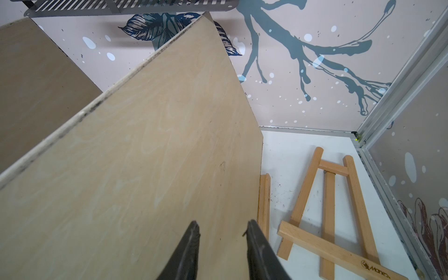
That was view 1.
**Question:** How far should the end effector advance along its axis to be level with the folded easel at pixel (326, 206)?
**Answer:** around 19 centimetres

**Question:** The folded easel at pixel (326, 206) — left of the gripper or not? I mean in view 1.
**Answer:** no

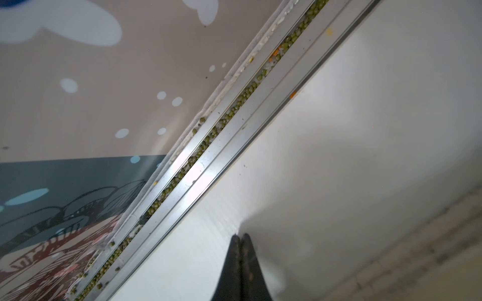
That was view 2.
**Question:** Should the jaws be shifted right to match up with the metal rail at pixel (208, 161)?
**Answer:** no

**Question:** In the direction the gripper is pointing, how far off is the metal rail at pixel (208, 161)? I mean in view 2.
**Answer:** around 7 centimetres

